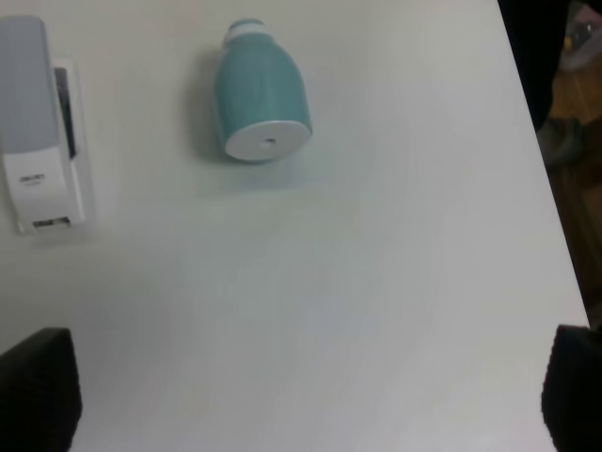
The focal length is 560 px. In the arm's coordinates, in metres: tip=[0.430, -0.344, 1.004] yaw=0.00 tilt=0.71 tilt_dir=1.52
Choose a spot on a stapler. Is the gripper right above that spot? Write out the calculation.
Stapler: at (38, 123)
Where the gripper would land: (285, 403)
Offset right in the picture ≈ -0.156 m
Offset up in the picture ≈ 0.165 m
Picture right, in the arm's axes = (cos(yaw), sin(yaw)) = (cos(0.00), sin(0.00)) = (1.000, 0.000)
Picture up, in the arm's axes = (-sin(yaw), cos(yaw)) = (0.000, 1.000)
Move = offset right * picture right + offset up * picture up = -0.156 * (1.000, 0.000) + 0.165 * (0.000, 1.000) = (-0.156, 0.165) m
Goal = tip + move = (0.430, -0.344) + (-0.156, 0.165) = (0.274, -0.179) m
Distance to move = sqrt((-0.156)^2 + 0.165^2) = 0.227 m
Lined up (within 0.02 m)? 0.227 >= 0.02, so no
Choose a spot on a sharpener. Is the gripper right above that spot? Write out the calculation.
Sharpener: at (259, 94)
Where the gripper would land: (285, 403)
Offset right in the picture ≈ -0.019 m
Offset up in the picture ≈ 0.180 m
Picture right, in the arm's axes = (cos(yaw), sin(yaw)) = (cos(0.00), sin(0.00)) = (1.000, 0.000)
Picture up, in the arm's axes = (-sin(yaw), cos(yaw)) = (0.000, 1.000)
Move = offset right * picture right + offset up * picture up = -0.019 * (1.000, 0.000) + 0.180 * (0.000, 1.000) = (-0.019, 0.180) m
Goal = tip + move = (0.430, -0.344) + (-0.019, 0.180) = (0.411, -0.164) m
Distance to move = sqrt((-0.019)^2 + 0.180^2) = 0.181 m
Lined up (within 0.02 m)? 0.181 >= 0.02, so no
